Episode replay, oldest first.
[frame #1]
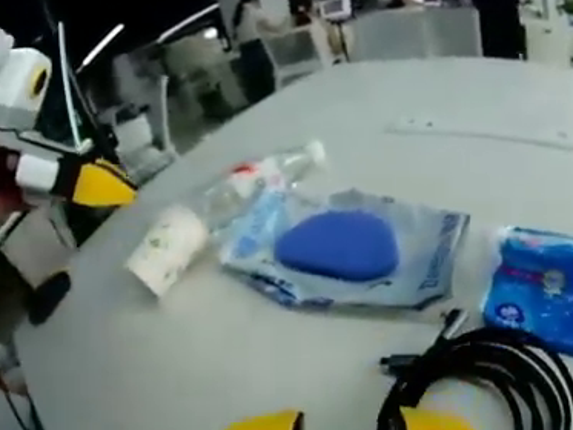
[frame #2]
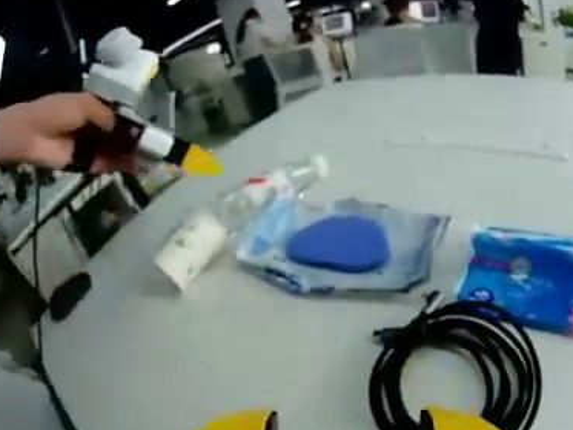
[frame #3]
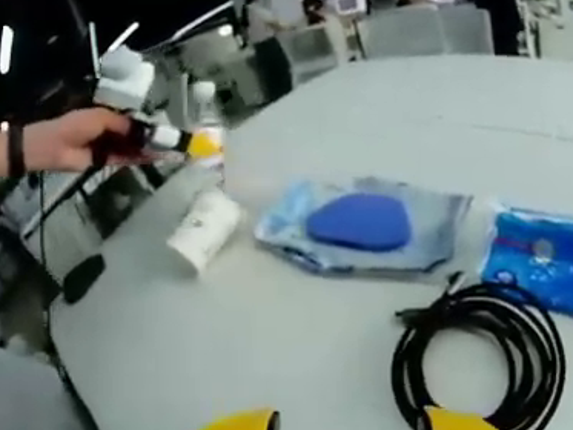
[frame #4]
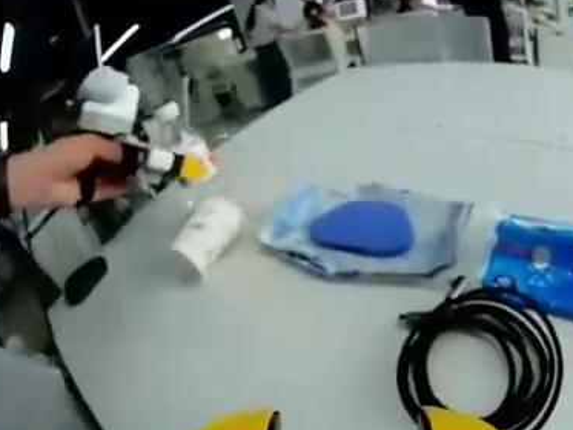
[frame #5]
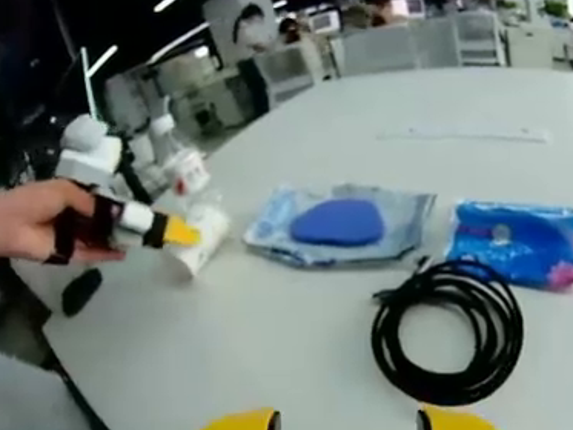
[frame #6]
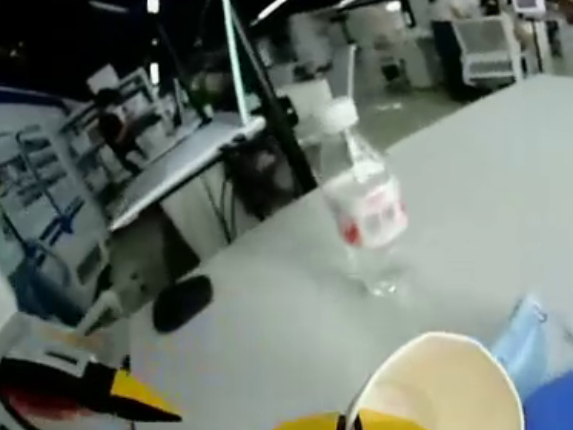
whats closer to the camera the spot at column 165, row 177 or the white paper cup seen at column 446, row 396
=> The white paper cup seen at column 446, row 396.
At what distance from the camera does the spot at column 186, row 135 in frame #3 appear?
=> Approx. 38.6 centimeters.
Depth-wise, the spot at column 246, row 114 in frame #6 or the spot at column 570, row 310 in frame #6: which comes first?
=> The spot at column 570, row 310 in frame #6.
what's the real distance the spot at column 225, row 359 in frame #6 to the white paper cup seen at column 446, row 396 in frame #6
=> Approx. 24.7 centimeters.
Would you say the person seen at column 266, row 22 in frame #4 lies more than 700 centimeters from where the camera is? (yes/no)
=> No.
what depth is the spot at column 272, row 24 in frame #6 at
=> Approx. 403.8 centimeters.
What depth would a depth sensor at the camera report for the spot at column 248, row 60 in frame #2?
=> Approx. 319.3 centimeters.
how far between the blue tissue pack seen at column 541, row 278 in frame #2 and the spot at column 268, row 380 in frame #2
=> Approx. 23.0 centimeters.
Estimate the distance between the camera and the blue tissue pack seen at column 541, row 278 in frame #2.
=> Approx. 19.3 centimeters.
